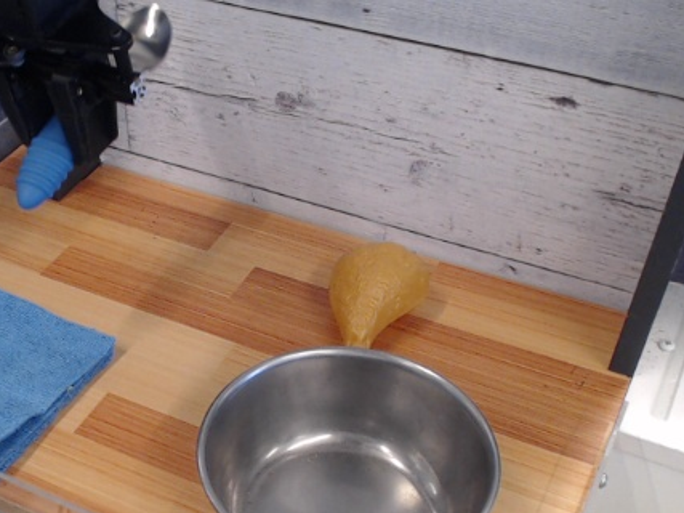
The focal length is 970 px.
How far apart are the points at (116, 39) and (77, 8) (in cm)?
3.3
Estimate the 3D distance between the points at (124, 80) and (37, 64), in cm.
4.7
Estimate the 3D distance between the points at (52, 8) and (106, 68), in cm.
3.2
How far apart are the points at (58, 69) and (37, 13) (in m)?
0.030
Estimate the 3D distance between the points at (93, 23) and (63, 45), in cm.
1.7
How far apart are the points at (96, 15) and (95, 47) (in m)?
0.024
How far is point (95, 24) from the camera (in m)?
0.409
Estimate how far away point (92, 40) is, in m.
0.402
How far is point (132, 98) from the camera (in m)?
0.414
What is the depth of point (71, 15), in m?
0.416
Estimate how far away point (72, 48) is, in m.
0.403
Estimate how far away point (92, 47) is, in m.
0.399
